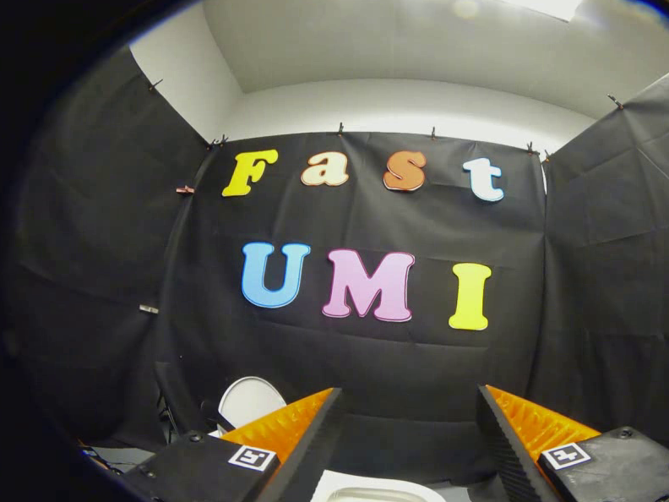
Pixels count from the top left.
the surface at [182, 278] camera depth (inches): 51
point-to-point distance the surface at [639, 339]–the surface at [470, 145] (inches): 50
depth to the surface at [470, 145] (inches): 47
